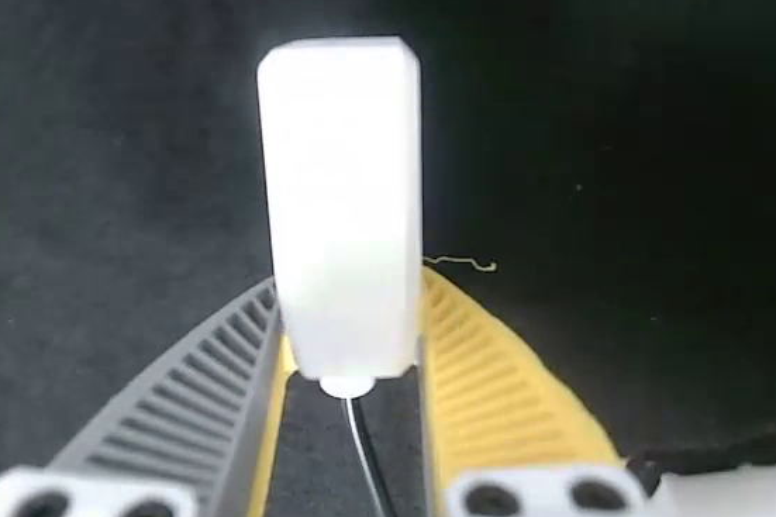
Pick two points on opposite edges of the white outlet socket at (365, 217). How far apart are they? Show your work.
True span ≈ 2.4 cm
Opposite edges: (269, 220), (421, 216)
Span in the image = √((421 − 269)² + (220 − 216)²) = 152 px
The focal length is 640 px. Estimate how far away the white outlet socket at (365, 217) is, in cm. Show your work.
Distance = focal length × true span ÷ span in the image = 640 × 2.4 ÷ 152 = 10.1 cm
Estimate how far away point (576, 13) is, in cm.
11.9
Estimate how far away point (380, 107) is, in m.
0.095
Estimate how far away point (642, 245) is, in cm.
13.1
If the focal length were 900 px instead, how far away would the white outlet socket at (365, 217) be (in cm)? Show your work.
Distance = focal length × true span ÷ span in the image = 900 × 2.4 ÷ 152 = 14.2 cm
